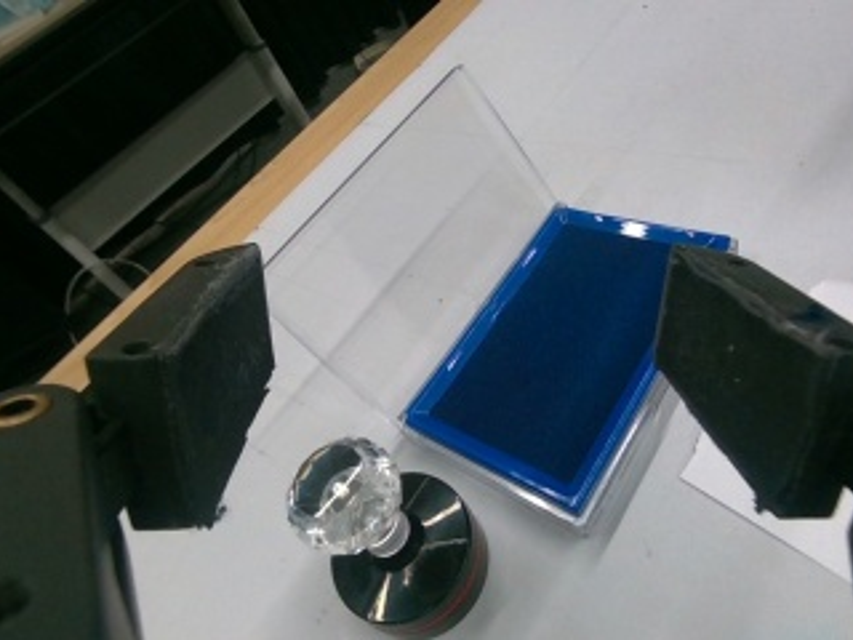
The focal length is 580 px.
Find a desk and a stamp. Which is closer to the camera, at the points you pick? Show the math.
Desk: pixel (803, 121), depth ≈ 28.7 cm
Stamp: pixel (385, 532), depth ≈ 16.8 cm
Depths: 16.8 < 28.7
Answer: stamp
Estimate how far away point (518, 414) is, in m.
0.222
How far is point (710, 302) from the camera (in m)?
0.095
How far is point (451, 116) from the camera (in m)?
0.257
